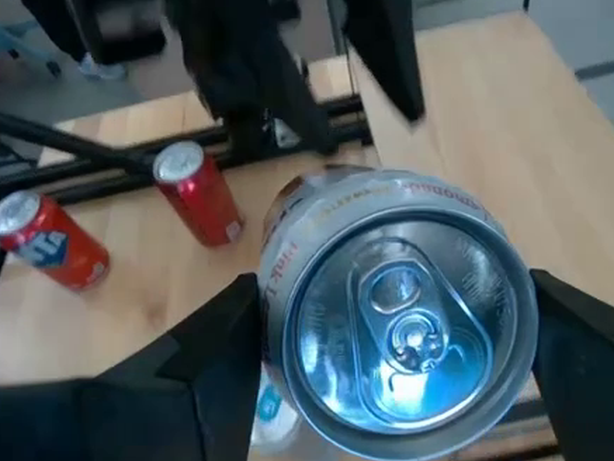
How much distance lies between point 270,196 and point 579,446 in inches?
20.89

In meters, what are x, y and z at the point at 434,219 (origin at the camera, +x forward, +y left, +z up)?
(0.093, -0.027, 0.002)

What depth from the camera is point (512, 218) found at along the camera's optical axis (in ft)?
1.080

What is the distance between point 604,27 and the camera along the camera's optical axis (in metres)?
1.895

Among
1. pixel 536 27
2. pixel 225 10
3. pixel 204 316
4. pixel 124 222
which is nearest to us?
pixel 204 316

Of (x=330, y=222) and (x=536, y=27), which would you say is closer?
(x=330, y=222)

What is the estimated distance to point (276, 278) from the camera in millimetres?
95

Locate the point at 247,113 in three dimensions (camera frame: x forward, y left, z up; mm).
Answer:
(591, 74, 149)

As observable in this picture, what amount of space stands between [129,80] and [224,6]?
242.8cm

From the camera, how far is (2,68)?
2.696 metres

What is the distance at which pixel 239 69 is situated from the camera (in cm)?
19.8

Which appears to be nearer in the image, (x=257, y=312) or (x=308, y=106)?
(x=257, y=312)

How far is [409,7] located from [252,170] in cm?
43.6

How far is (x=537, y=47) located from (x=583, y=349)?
1.465 feet

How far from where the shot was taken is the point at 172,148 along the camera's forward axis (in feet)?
1.623

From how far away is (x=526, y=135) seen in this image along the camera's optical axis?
0.372 meters

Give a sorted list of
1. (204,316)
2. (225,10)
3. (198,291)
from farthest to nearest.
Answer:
(198,291) > (225,10) > (204,316)

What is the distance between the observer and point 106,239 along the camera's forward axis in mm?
614

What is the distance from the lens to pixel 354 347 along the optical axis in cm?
9.4

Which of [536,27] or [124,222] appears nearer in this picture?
[536,27]

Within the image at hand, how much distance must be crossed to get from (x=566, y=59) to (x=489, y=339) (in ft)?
7.098

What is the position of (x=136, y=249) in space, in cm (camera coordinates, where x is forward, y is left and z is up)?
(59.3, 21.1, -2.4)

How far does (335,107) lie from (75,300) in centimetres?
40.7
